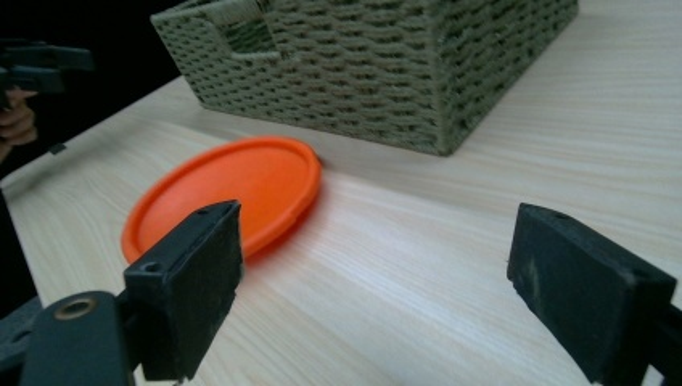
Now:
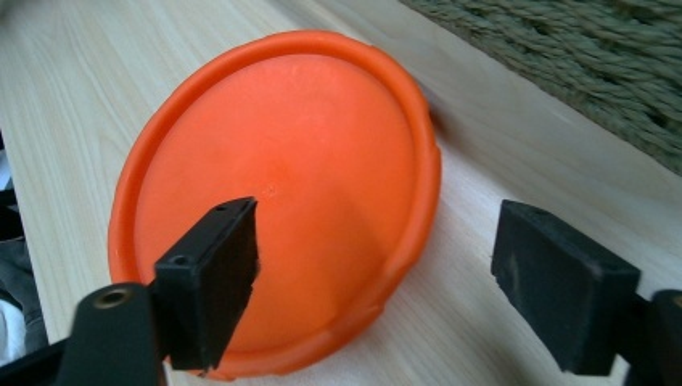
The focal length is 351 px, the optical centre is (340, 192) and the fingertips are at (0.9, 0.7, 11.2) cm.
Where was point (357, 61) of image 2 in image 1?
[278, 145]
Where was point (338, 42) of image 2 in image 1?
[267, 139]
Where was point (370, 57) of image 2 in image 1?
[283, 140]
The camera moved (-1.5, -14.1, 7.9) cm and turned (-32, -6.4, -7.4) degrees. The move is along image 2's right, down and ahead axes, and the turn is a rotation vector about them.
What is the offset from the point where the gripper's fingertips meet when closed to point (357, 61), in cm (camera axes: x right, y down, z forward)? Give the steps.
Match in image 1: (278, 145)
Lens distortion: small
Without the rotation = (278, 145) rotated by (32, 6.4, 7.4) degrees = (330, -104)
Disparity in y = -104 - 61 = -165 px
Pixels from centre = -104 - 192 = -296 px
Depth = (focal length · move down - pixels from centre · move ahead) / disparity = (351 · (-14.1) - (-296) · 7.9) / (-165) = (-4949.1 - (-2338.4)) / (-165) = -2610.7 / (-165) = 15.8 cm
Right of the camera = (x - centre x) · depth / focal length = (357 - 340) · 15.8 / 351 = 0.8 cm
Down from the camera = (y - centre y) · depth / focal length = (61 - 192) · 15.8 / 351 = -5.9 cm
From the fingertips = (right, down, depth) - fingertips = (0.8, -5.9, 15.8) - (0.9, 0.7, 11.2) = (-0.1, -6.6, 4.6) cm
Would the fingertips close on that exact spot? no
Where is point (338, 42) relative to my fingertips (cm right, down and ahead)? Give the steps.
Match in image 1: (267, 139)
Lens distortion: small
Without the rotation = (267, 139) rotated by (32, 6.4, 7.4) degrees = (317, -115)
Disparity in y = -115 - 42 = -157 px
Pixels from centre = -115 - 192 = -307 px
Depth = (focal length · move down - pixels from centre · move ahead) / disparity = (351 · (-14.1) - (-307) · 7.9) / (-157) = (-4949.1 - (-2425.3)) / (-157) = -2523.8 / (-157) = 16.1 cm
Right of the camera = (x - centre x) · depth / focal length = (338 - 340) · 16.1 / 351 = -0.1 cm
Down from the camera = (y - centre y) · depth / focal length = (42 - 192) · 16.1 / 351 = -6.9 cm
From the fingertips = (right, down, depth) - fingertips = (-0.1, -6.9, 16.1) - (0.9, 0.7, 11.2) = (-1.0, -7.6, 4.9) cm
Would the fingertips close on that exact spot? no
